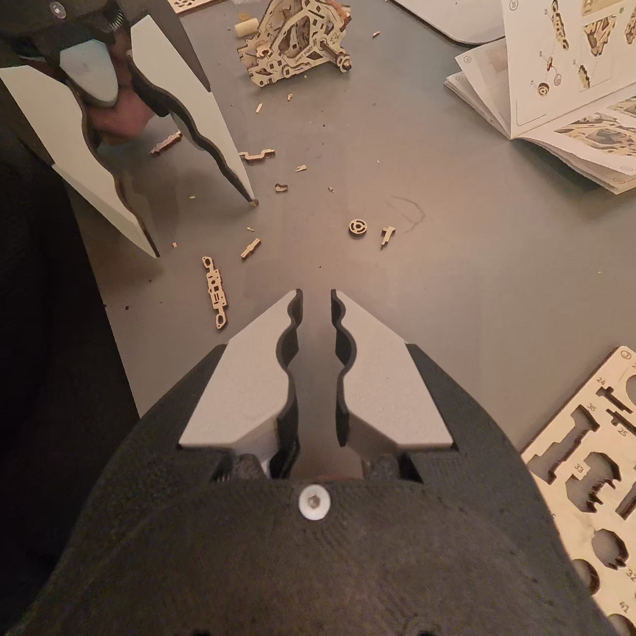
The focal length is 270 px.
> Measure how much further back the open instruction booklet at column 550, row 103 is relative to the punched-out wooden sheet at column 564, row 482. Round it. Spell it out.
Three inches.
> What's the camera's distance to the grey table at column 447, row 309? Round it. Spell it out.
Seven inches.
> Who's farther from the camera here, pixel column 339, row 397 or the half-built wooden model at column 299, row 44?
The half-built wooden model at column 299, row 44.
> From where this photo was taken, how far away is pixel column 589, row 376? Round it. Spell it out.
Six inches.
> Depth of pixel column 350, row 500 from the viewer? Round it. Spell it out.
Two inches.
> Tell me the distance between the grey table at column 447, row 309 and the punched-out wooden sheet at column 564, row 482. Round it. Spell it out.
Four inches.
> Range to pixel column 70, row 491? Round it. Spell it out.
Seven inches.
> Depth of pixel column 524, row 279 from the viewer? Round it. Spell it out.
Seven inches.
